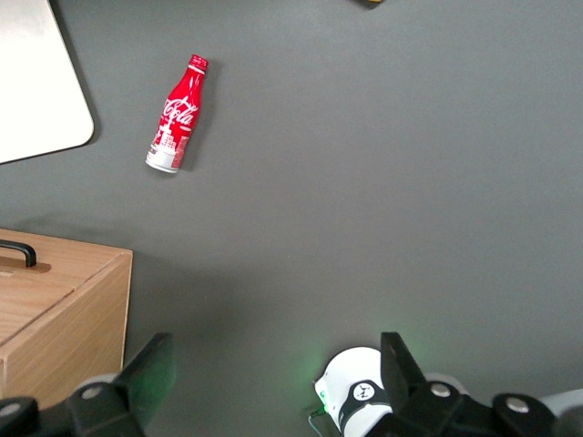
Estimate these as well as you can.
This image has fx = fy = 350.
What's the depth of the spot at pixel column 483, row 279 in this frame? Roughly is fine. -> 28in.
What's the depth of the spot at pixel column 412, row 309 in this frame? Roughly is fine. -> 28in.
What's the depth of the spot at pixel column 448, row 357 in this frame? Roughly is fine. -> 29in.
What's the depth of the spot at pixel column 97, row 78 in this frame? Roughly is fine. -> 22in.
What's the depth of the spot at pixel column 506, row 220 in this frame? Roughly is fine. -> 27in.
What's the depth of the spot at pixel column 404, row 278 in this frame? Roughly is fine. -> 27in.
